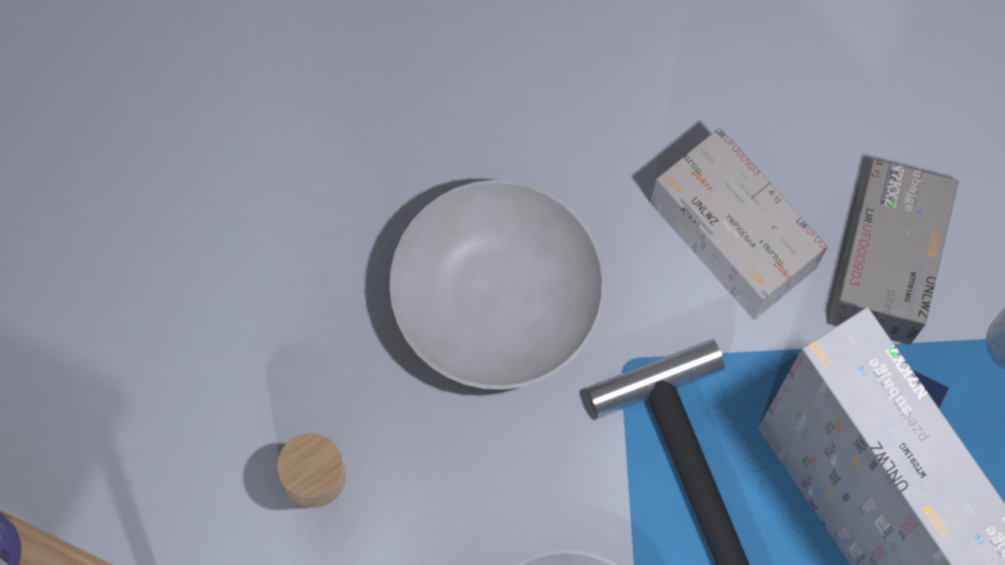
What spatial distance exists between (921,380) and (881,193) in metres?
0.159

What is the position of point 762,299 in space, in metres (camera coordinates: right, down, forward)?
(0.205, 0.013, 2.034)

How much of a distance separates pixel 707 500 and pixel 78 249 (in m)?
0.552

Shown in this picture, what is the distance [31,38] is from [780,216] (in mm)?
642

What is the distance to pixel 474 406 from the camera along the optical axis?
6.842 ft

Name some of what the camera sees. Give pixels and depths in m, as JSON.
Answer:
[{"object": "box", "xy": [737, 223], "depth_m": 2.048}]

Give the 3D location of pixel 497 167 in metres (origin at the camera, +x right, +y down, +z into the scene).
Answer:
(-0.004, -0.095, 2.134)

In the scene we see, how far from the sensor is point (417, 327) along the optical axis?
6.812 feet

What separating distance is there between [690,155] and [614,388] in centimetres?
19.6

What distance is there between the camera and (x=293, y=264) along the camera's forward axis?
2113 millimetres

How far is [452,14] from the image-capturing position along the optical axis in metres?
2.166

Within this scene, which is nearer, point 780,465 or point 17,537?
point 17,537

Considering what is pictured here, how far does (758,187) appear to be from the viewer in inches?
80.92

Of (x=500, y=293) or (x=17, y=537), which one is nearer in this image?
(x=17, y=537)

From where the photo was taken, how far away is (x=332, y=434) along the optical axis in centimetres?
207.9

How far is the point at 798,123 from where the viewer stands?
7.037ft

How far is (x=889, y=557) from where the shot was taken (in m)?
1.916
